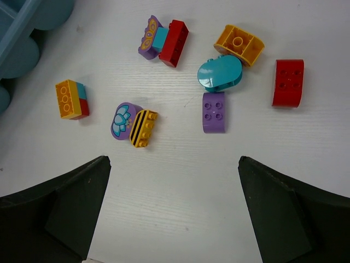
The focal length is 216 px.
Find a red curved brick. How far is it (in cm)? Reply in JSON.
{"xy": [288, 83], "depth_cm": 26.7}
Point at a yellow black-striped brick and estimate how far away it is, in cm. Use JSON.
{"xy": [143, 128], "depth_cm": 33.7}
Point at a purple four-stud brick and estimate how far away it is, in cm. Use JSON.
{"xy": [215, 113], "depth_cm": 31.3}
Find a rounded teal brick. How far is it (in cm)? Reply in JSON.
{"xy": [220, 73], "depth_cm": 30.0}
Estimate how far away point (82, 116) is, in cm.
40.0
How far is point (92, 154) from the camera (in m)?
0.403
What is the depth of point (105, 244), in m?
0.387
